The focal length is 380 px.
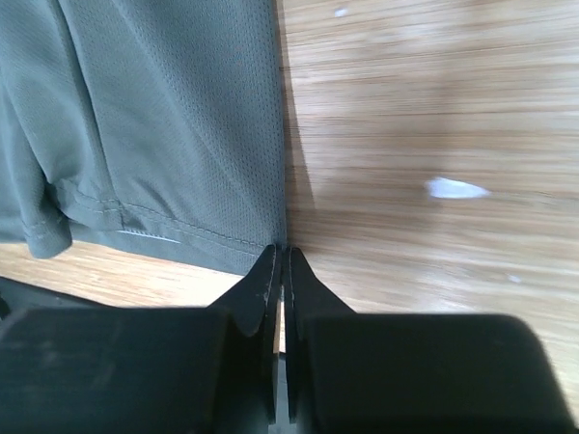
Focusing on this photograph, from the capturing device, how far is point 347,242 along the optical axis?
0.139m

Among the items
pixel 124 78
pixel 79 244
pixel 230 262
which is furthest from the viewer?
pixel 79 244

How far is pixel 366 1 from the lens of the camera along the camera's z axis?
0.099m

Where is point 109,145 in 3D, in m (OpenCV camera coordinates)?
(-0.078, -0.031, 0.162)

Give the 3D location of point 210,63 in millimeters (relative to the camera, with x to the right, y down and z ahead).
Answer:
(-26, -51, 125)

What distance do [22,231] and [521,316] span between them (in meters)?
0.268

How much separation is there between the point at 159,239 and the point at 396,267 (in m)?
0.110

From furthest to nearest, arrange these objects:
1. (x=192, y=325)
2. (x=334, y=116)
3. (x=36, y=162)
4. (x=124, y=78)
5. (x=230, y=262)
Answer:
(x=36, y=162)
(x=230, y=262)
(x=124, y=78)
(x=334, y=116)
(x=192, y=325)

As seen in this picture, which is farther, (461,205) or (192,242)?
(192,242)

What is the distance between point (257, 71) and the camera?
12.0 centimetres

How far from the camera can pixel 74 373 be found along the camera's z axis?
0.031m

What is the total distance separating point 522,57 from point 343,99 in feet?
0.155

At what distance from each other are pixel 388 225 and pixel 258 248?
2.11 inches

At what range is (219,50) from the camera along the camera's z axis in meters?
0.122

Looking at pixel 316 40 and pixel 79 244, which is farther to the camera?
pixel 79 244

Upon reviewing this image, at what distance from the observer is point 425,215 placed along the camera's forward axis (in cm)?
12.1

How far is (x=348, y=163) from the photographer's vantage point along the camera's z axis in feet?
0.407

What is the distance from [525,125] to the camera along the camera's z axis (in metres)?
0.097

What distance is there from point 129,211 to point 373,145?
0.392 ft

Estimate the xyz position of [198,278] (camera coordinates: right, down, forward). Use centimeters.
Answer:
(-4.5, 3.1, 18.9)

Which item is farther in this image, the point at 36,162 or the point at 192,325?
the point at 36,162

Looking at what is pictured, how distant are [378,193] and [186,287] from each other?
0.119 metres

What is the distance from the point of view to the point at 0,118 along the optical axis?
190mm
